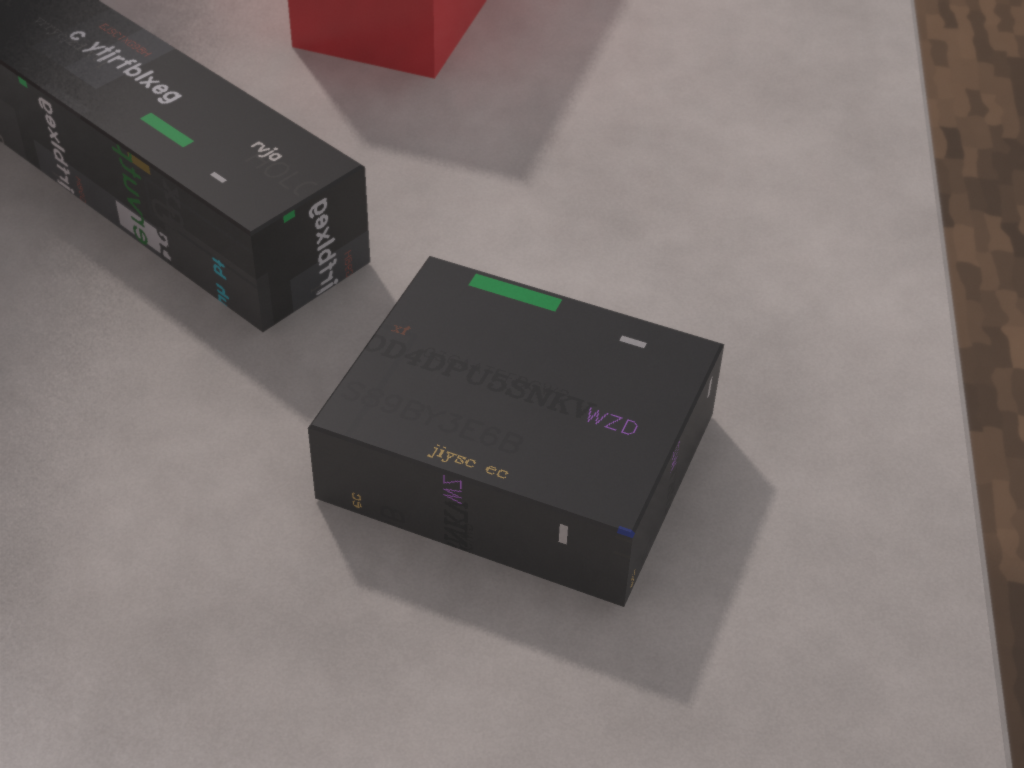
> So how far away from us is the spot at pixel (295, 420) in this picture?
approximately 42.0 centimetres
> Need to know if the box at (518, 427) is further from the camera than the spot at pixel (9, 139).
no
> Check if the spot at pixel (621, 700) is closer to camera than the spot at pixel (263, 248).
yes
